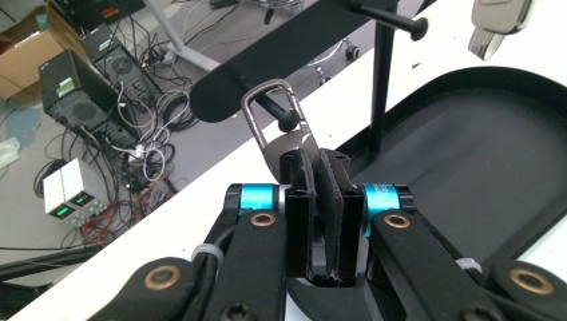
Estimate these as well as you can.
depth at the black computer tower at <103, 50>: 1274 millimetres
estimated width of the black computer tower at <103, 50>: 146 millimetres
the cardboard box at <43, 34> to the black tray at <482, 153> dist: 2300 millimetres
